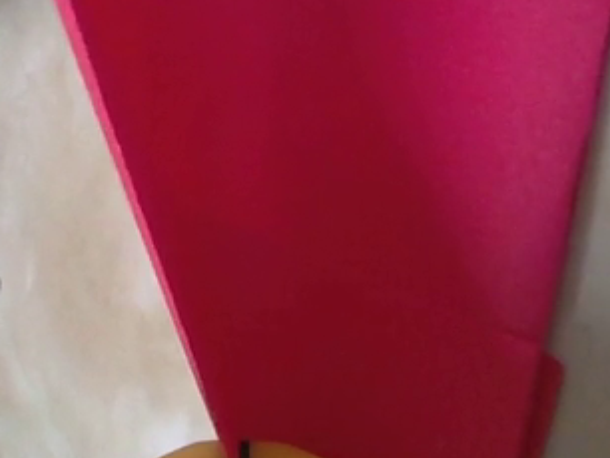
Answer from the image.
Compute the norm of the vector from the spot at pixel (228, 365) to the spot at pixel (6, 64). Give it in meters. They're about 0.108 metres apart.
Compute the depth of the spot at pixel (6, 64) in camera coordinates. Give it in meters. Around 0.169 metres.
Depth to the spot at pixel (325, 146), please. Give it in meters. I'd estimate 0.092 metres.
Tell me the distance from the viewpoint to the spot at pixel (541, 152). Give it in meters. It's roughly 0.079 metres from the lens.
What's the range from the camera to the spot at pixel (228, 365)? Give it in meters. It's about 0.096 metres away.
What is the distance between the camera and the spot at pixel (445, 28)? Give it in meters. About 0.084 metres from the camera.
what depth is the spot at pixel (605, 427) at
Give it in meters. Close to 0.076 metres.
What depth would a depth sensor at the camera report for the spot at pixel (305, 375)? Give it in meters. Close to 0.093 metres.
